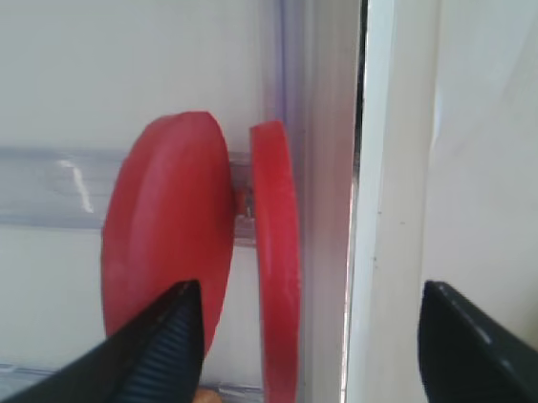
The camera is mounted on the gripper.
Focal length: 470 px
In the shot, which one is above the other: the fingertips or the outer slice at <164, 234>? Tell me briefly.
In the shot, the outer slice at <164, 234> is above the fingertips.

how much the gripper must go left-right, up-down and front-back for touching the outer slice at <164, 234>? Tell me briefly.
Head 1.4 inches to the left, 0.8 inches up and 0.0 inches forward.

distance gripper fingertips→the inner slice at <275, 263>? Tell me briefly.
1.0 inches away.

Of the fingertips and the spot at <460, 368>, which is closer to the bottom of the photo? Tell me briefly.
The spot at <460, 368> is closer to the bottom edge than the fingertips.

